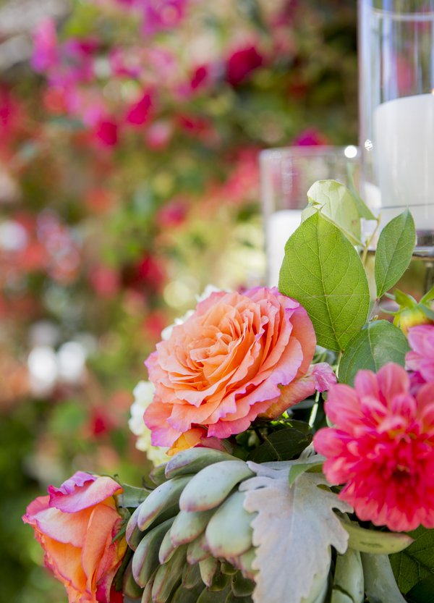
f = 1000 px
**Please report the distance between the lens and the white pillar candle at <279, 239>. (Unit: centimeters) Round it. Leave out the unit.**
74

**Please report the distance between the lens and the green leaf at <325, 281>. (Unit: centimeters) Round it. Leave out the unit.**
53

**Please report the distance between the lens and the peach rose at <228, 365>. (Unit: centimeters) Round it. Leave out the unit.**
53

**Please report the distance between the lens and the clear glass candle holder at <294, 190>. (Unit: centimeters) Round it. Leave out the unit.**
76

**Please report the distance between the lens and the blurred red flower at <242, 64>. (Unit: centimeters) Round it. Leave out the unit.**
124

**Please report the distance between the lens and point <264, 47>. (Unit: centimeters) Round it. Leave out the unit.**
126

